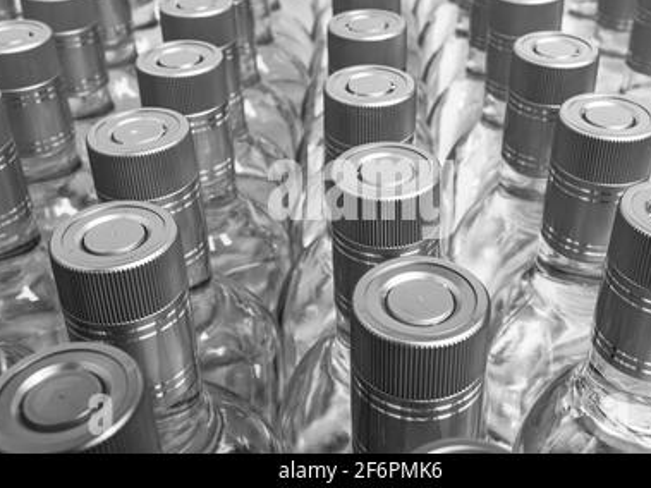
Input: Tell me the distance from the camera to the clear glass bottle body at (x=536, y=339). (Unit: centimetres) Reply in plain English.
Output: The photo places the clear glass bottle body at (x=536, y=339) at a depth of 41.6 cm.
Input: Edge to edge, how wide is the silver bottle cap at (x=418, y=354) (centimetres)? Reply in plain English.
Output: The width across the silver bottle cap at (x=418, y=354) works out to 3.3 cm.
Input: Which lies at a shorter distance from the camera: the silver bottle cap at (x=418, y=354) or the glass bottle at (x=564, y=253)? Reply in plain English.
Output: In the depth comparison of the silver bottle cap at (x=418, y=354) and the glass bottle at (x=564, y=253), the closer one is the silver bottle cap.
